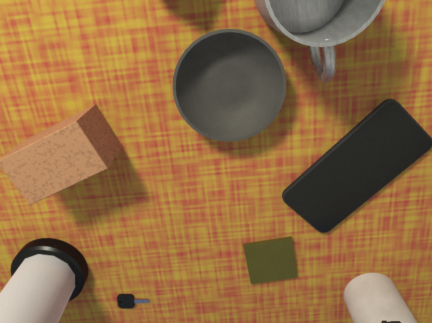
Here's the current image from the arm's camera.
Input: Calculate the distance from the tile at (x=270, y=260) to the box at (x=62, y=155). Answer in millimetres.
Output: 275 mm
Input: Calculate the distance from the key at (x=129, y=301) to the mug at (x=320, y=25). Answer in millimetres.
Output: 406 mm
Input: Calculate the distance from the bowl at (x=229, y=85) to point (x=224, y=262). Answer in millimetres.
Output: 226 mm
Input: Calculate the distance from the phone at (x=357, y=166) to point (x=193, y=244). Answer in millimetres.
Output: 214 mm
